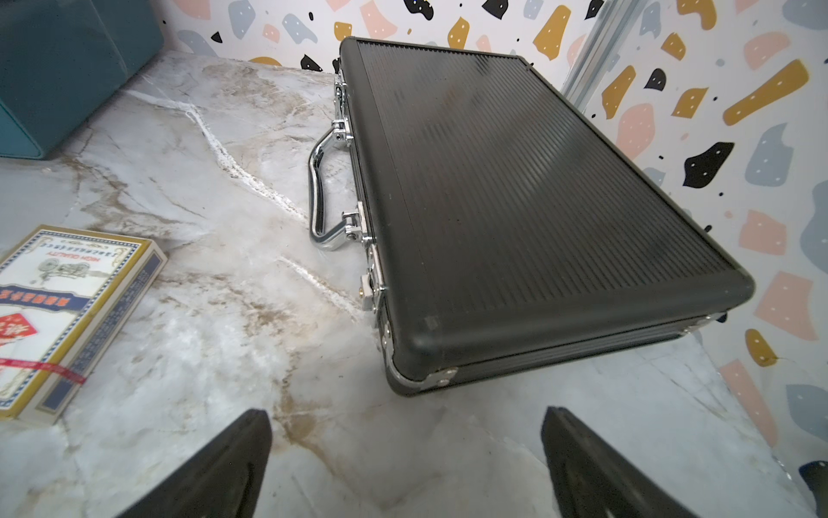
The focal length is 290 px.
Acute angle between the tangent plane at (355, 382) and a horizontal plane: 0 deg
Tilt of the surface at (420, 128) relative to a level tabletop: 1 deg
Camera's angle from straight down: 40 deg
